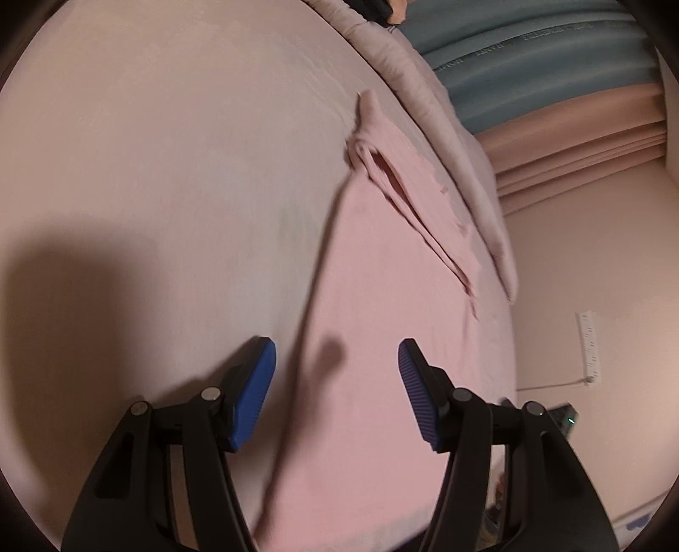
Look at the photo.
Weighing the spot at pixel [554, 265] against the spot at pixel [206, 348] for camera distance, the nearer is the spot at pixel [206, 348].
The distance of the spot at pixel [260, 87] from the spot at pixel [329, 378] is about 22.1 cm.
The spot at pixel [225, 122] is at a depth of 13.0 cm.
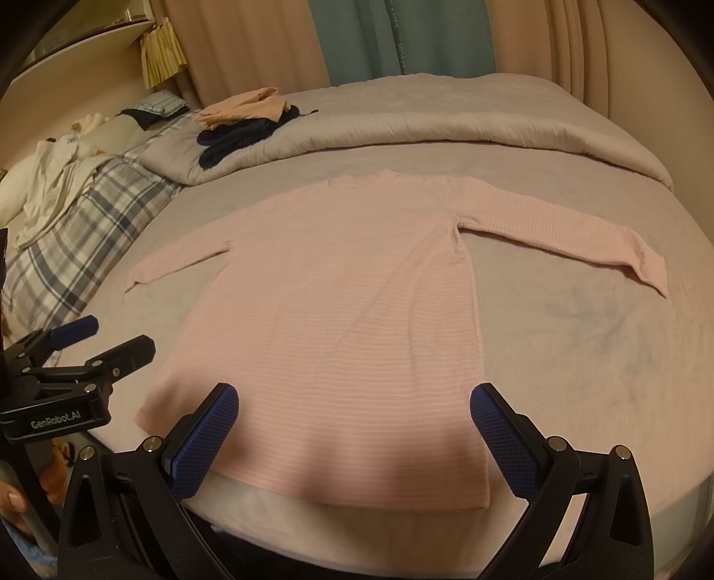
Weighing the spot at pixel [518, 324] against the spot at pixel [342, 266] for camera distance, the nearer is the spot at pixel [518, 324].
The distance of the spot at pixel [528, 252] from the spot at pixel [295, 236] is about 33.0 cm.
The spot at pixel [370, 287] is at a depth of 30.5 cm.
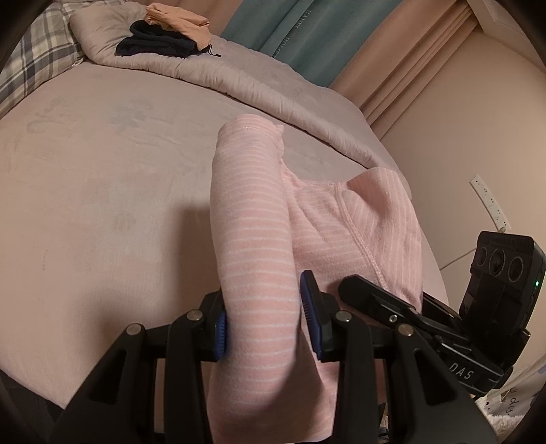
Weighing the spot at pixel [185, 82] against the spot at pixel [403, 235] for camera distance, the nearer is the spot at pixel [403, 235].
The distance of the spot at pixel [403, 235] from the spot at pixel [144, 309] is about 24.2 cm.
The spot at pixel [376, 230] is at a depth of 13.9 cm.
